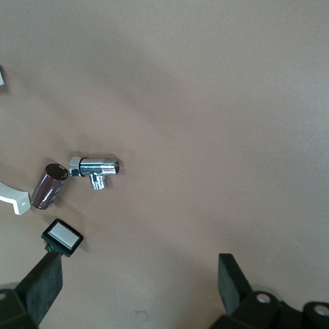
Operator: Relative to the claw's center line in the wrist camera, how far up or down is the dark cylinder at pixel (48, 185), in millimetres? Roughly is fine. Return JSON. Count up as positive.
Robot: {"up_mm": 25}
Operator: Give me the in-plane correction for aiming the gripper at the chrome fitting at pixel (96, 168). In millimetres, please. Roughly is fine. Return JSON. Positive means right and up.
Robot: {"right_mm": -61, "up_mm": 48}
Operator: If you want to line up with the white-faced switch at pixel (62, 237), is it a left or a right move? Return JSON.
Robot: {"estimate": "left"}
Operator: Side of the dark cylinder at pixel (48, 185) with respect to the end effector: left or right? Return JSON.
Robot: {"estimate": "left"}
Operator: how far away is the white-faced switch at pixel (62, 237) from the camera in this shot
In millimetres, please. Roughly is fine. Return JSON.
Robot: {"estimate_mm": 373}
